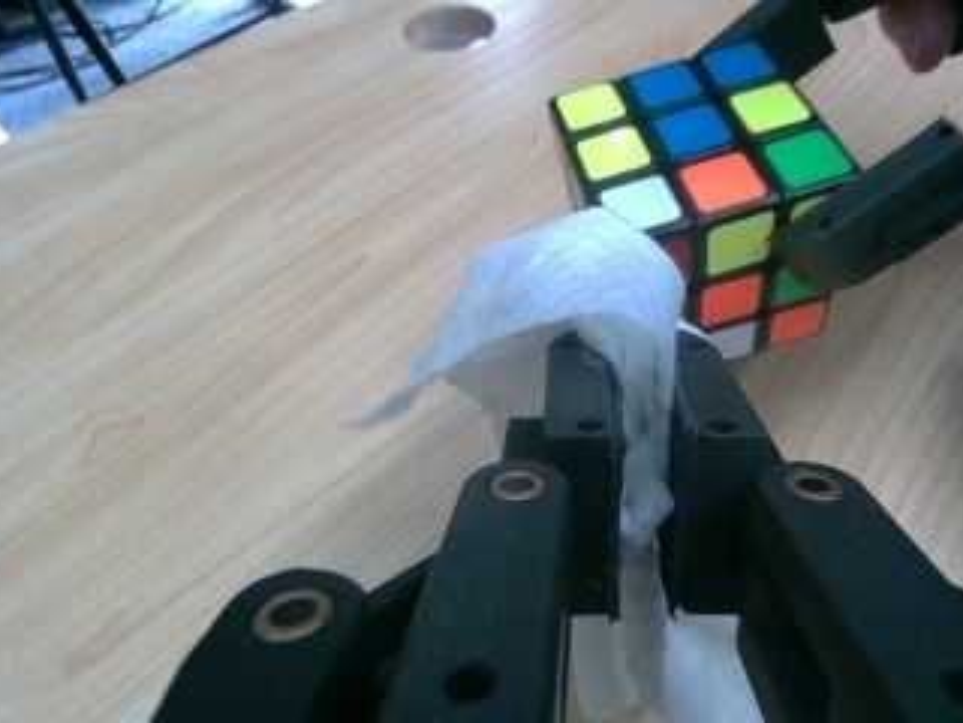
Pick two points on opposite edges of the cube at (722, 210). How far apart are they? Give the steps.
Actual size ≈ 7.5 cm
Edge pixels: (678, 62), (764, 348)
Size in the image = √((764 - 678)² + (348 - 62)²) = 299 px
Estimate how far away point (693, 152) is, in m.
0.142
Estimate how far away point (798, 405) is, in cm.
20.5
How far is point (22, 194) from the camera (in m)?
0.276
